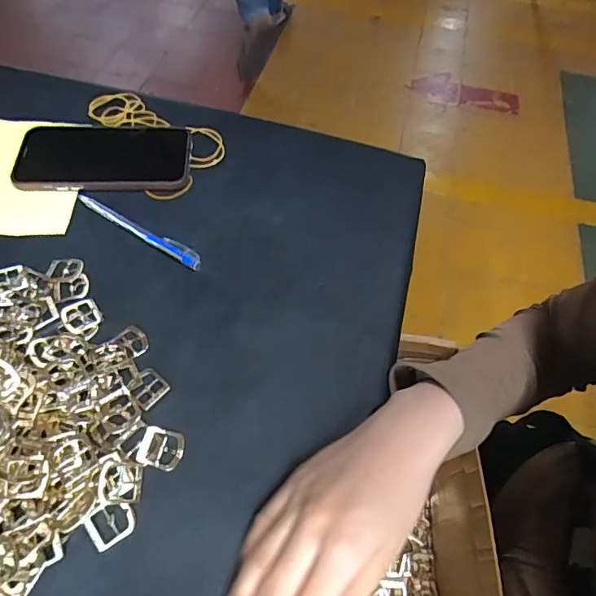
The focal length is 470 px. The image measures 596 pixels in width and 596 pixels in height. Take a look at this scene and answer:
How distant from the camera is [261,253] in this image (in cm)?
41.9

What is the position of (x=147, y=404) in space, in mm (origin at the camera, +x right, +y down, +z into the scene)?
(-107, 75, 336)

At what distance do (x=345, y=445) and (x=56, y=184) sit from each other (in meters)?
0.344

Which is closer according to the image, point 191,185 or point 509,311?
point 191,185

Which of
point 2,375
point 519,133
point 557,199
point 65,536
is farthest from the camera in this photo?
point 519,133

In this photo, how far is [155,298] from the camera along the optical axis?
1.266 ft

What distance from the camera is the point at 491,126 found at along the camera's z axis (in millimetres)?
1741

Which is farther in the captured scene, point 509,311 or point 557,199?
point 557,199

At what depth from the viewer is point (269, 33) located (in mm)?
1924

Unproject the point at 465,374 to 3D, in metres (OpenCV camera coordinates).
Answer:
(0.122, 0.056, 0.344)

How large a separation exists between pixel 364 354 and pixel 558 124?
1.808m

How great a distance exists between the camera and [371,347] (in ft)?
1.245

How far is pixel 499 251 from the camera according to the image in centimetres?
138.8

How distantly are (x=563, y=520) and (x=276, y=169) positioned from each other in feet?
1.325

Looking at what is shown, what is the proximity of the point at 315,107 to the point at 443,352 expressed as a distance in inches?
60.66

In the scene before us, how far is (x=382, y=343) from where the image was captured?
38.2 cm

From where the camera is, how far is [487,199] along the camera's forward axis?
153.7 cm

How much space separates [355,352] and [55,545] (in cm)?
23.6

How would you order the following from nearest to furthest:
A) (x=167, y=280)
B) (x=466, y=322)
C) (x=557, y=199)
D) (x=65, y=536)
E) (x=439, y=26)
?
(x=65, y=536), (x=167, y=280), (x=466, y=322), (x=557, y=199), (x=439, y=26)

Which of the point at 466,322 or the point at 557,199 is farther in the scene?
the point at 557,199

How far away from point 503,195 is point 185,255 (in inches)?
56.45

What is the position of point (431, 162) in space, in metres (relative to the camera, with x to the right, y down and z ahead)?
(0.457, -0.466, 1.626)

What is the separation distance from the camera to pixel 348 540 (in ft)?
0.843
